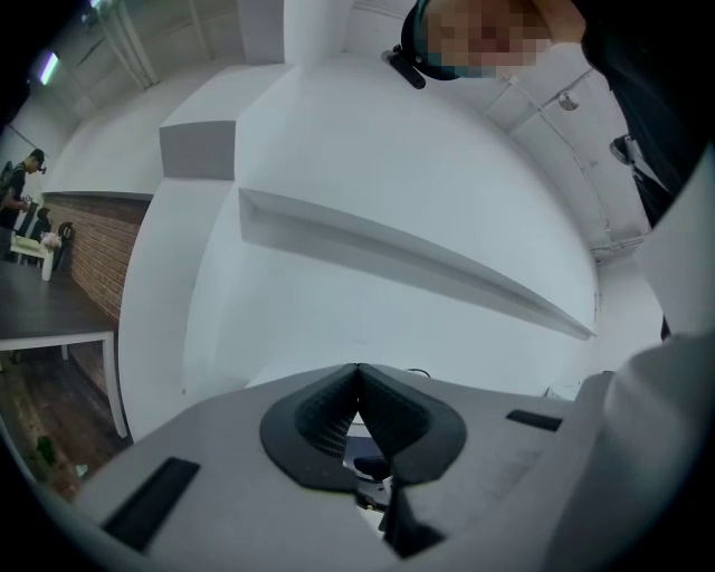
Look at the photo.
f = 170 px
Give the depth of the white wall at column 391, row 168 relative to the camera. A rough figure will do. ~58 centimeters
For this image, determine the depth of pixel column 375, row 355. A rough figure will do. ~67 centimeters
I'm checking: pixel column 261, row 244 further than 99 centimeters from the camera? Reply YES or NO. NO
